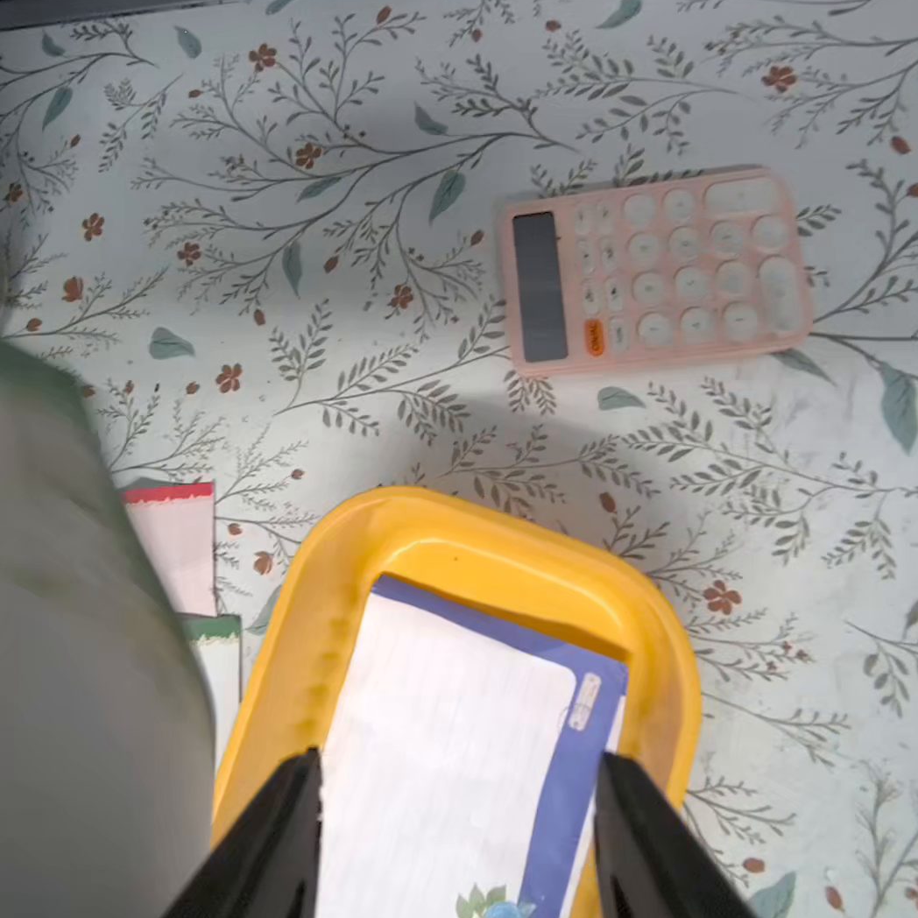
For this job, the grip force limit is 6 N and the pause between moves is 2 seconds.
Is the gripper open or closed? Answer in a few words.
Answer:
It is open.
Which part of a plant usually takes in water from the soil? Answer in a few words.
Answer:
The roots
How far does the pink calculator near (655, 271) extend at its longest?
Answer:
I'd put the pink calculator near (655, 271) at 142 mm.
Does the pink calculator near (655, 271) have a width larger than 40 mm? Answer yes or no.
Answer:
Yes.
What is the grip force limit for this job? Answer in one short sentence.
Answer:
The grip force limit is 6 N.
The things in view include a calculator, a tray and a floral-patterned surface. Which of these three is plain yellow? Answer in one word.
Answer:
Tray
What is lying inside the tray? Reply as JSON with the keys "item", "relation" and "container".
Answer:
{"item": "white and blue paper", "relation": "in", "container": "tray"}
